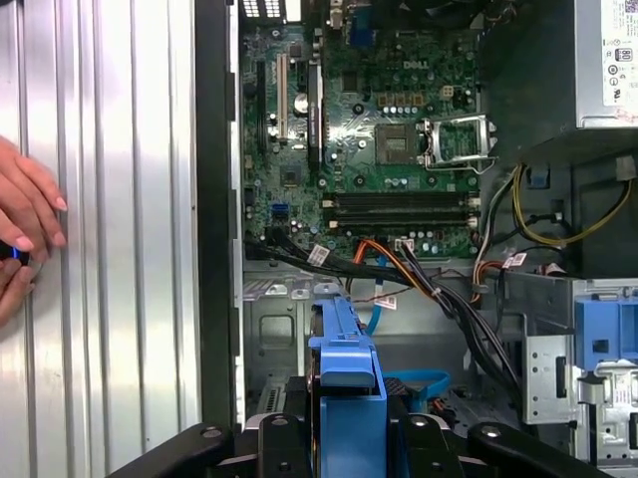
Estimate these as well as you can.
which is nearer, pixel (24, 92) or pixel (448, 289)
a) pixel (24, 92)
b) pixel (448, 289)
b) pixel (448, 289)
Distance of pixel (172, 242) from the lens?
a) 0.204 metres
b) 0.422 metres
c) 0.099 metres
b) 0.422 metres
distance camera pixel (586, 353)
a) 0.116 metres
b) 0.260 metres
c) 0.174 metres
b) 0.260 metres
